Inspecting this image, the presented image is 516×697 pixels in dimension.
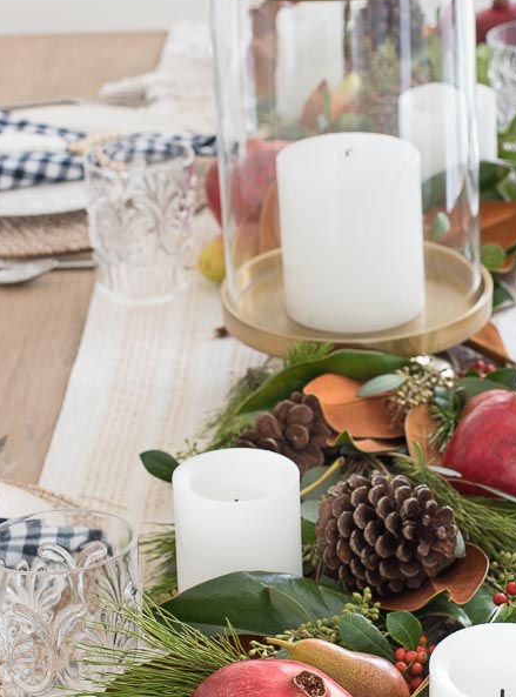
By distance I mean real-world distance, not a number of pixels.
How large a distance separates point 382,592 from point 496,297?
0.52 m

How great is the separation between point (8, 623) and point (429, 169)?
1.65 feet

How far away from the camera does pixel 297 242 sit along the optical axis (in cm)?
105

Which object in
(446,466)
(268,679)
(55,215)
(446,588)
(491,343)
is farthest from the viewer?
(55,215)

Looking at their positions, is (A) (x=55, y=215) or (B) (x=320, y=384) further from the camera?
(A) (x=55, y=215)

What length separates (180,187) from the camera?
136cm

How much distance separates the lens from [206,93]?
5.82 ft

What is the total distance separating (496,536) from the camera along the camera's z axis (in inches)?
32.8

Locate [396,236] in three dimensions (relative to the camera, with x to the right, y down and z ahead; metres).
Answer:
(0.10, -0.08, 1.04)

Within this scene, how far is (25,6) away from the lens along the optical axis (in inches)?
115

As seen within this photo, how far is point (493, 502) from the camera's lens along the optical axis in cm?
87

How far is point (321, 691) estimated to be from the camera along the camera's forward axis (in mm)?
635

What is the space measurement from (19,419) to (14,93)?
0.78m

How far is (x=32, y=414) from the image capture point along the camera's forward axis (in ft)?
3.86

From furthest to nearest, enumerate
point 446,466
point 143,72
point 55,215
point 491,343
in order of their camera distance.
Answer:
point 143,72 > point 55,215 > point 491,343 > point 446,466

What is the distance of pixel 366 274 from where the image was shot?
1.04m

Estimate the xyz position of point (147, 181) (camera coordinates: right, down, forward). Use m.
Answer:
(-0.10, -0.15, 1.35)

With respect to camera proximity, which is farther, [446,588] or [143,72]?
[143,72]

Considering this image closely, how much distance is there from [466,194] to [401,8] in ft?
0.51

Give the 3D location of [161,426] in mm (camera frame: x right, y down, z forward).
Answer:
(-75, 60, 1143)

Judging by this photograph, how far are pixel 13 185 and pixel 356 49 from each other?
0.52 m

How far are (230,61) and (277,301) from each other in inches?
7.3

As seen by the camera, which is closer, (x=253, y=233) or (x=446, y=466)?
(x=446, y=466)
